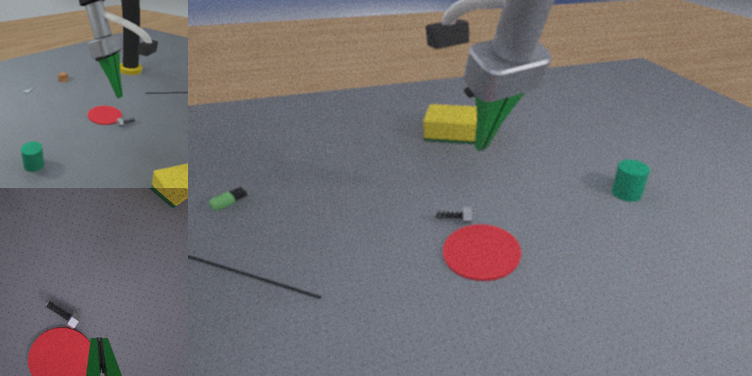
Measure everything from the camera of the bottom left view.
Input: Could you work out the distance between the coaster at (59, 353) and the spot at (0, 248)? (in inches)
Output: roughly 6.6 inches
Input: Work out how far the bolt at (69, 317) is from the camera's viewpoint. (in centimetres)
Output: roughly 19.6 centimetres
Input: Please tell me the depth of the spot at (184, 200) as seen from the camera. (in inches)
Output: roughly 8.5 inches
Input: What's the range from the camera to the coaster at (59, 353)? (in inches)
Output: roughly 8.2 inches
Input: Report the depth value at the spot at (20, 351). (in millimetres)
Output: roughly 207 millimetres
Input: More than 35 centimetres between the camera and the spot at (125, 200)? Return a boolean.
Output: false
